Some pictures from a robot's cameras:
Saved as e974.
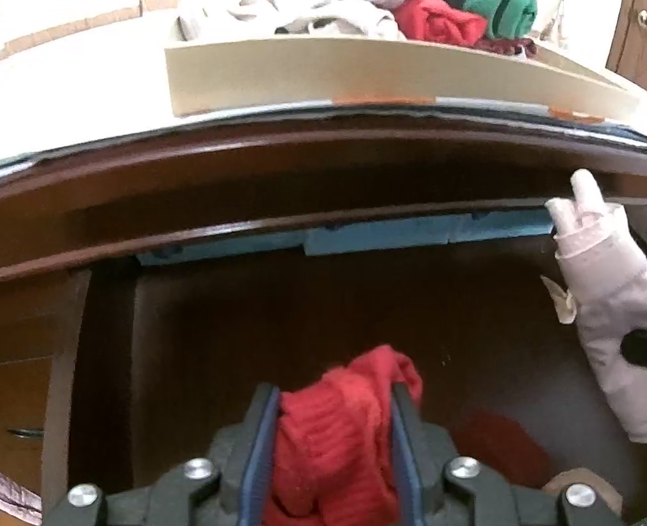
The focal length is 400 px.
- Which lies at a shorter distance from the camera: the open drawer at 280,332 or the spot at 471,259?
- the open drawer at 280,332
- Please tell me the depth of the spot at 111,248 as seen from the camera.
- 159 mm
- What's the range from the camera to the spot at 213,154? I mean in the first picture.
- 136 mm
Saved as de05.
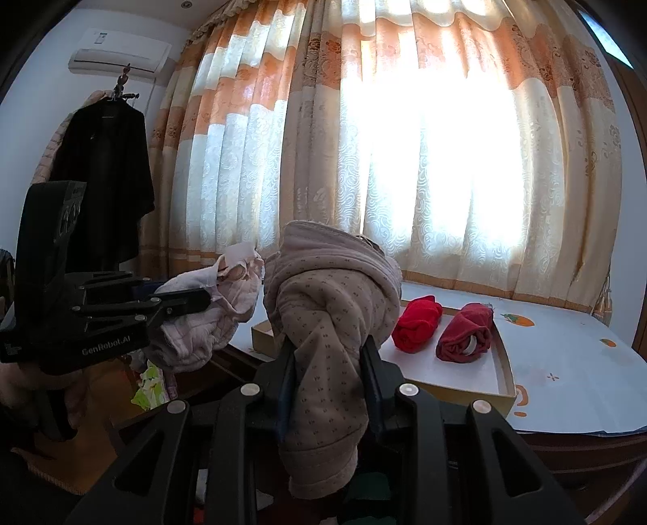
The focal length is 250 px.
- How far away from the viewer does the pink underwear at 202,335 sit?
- 161 mm
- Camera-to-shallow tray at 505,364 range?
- 213 mm
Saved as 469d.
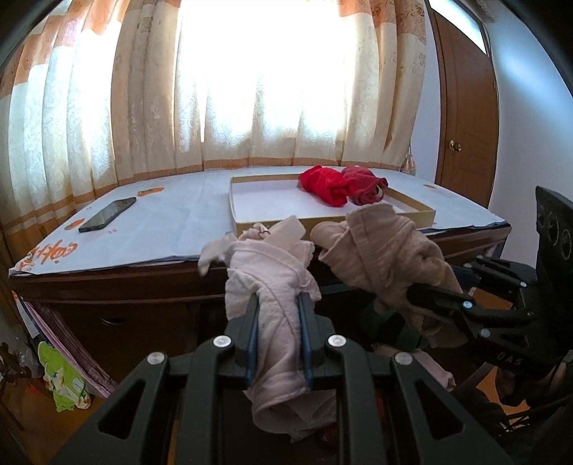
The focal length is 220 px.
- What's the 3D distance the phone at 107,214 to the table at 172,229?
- 208 mm
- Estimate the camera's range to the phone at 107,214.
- 333 mm
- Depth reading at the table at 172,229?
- 275 mm
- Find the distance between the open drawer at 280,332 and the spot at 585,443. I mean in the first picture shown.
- 222 mm
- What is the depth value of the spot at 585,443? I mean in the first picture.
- 196 mm
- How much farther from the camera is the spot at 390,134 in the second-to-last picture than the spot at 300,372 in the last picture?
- 549 mm
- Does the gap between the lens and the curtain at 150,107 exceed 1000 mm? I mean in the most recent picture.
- no
